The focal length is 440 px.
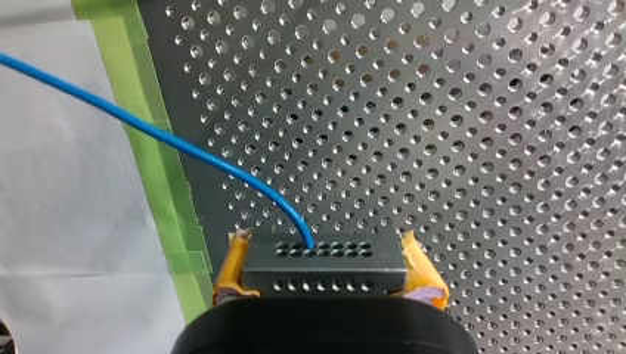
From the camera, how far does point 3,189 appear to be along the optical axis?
433 mm

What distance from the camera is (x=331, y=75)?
324mm

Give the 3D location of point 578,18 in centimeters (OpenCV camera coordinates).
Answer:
(16.9, -11.0, 28.6)

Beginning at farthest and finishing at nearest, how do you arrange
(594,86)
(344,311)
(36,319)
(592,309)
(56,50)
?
(36,319) > (592,309) > (56,50) > (594,86) > (344,311)

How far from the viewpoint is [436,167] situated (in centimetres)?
34.5

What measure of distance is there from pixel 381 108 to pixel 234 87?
113mm

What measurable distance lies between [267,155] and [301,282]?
0.256 metres

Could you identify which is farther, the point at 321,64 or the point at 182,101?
the point at 182,101

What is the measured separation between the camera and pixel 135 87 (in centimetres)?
34.9

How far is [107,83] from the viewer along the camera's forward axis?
0.352m

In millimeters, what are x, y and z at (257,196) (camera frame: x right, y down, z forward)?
(-49, 6, 379)

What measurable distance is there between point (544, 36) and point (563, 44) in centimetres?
1.4

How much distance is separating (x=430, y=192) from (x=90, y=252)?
0.335m

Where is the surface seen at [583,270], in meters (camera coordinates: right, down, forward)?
(0.223, 0.067, 0.369)

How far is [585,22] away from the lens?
286mm

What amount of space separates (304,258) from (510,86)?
260 mm

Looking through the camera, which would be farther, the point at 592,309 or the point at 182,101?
the point at 592,309

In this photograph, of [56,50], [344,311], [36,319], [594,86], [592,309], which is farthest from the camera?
[36,319]

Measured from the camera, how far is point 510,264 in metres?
0.376

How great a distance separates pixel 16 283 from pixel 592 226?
0.583m

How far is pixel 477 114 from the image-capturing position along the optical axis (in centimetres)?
32.2

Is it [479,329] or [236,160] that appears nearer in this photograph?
[236,160]

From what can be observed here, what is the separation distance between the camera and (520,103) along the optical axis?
0.315m
